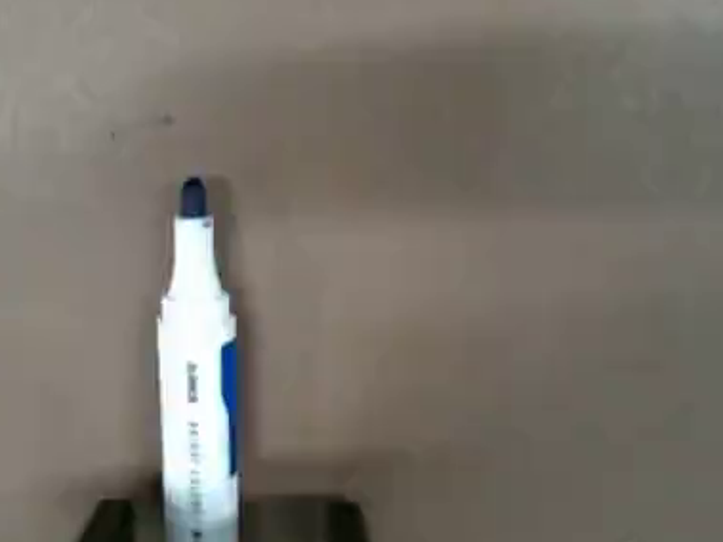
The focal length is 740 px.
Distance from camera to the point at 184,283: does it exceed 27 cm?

No.

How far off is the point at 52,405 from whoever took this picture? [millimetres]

147 mm.

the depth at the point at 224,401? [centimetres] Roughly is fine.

13 cm.

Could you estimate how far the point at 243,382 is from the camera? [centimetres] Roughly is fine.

15 cm.

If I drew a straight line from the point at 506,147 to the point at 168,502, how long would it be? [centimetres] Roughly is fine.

9 cm.

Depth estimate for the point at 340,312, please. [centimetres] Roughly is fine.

15 cm.

